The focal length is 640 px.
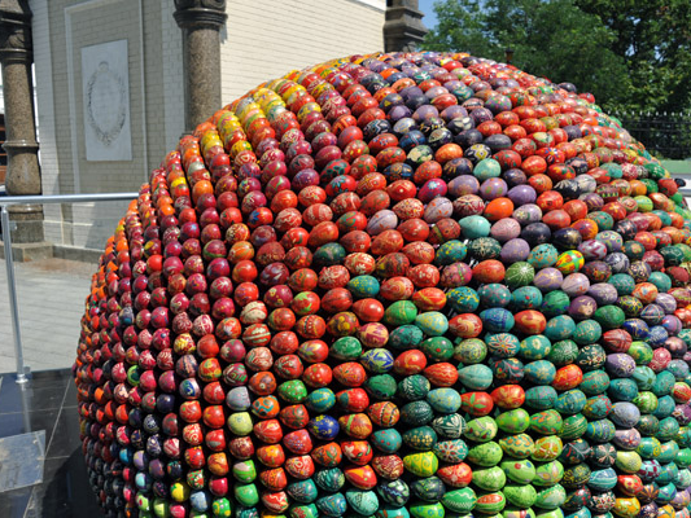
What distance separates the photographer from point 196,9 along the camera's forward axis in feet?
29.2

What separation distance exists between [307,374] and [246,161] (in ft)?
1.94

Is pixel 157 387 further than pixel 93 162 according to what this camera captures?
No

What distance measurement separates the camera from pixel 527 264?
1447 millimetres

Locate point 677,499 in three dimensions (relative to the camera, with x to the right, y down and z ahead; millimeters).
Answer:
(857, 621, 1624)

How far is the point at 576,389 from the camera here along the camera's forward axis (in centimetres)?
145

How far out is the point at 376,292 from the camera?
1.45 meters

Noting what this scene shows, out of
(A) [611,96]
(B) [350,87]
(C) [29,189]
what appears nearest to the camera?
(B) [350,87]

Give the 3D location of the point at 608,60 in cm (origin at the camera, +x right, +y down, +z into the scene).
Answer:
(836, -632, 2003)

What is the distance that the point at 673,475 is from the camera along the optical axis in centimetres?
159

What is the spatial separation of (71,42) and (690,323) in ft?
39.4

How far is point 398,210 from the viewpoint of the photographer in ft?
4.90

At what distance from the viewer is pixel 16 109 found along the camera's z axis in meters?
12.1

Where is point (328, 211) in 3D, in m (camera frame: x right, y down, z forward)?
(-0.04, -0.11, 1.52)

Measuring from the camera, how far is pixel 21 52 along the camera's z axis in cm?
1197

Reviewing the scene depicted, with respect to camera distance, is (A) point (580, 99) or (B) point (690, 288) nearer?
(B) point (690, 288)

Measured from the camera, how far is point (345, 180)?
5.06 ft

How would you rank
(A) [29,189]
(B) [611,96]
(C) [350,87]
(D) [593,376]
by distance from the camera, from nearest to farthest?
(D) [593,376], (C) [350,87], (A) [29,189], (B) [611,96]

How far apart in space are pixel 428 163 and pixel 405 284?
314 mm

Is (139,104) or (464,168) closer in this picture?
(464,168)

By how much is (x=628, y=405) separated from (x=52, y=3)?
42.3 feet

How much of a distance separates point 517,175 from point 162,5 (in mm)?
9570

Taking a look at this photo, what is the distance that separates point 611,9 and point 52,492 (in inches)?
1110
